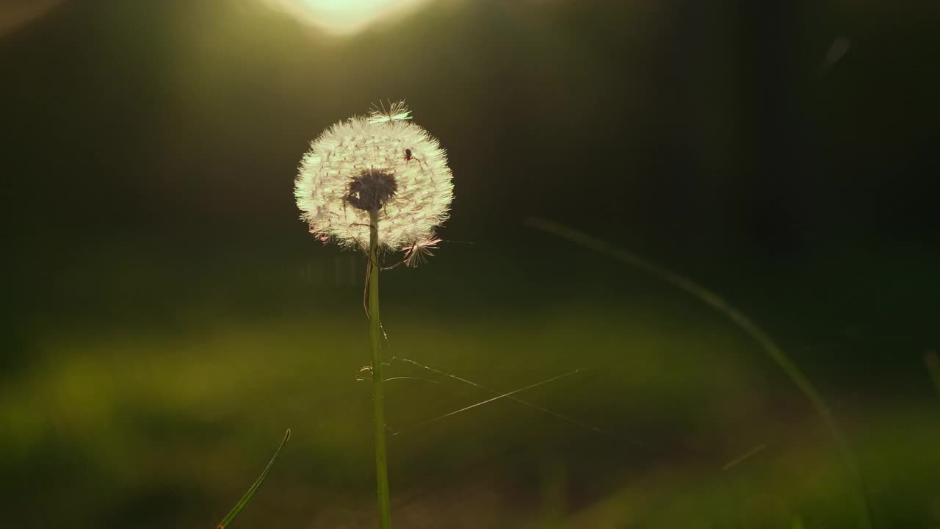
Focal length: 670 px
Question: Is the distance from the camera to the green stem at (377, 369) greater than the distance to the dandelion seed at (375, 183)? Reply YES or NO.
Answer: NO.

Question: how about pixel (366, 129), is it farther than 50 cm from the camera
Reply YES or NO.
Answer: NO.

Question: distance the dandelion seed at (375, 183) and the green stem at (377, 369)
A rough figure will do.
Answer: 7 cm.

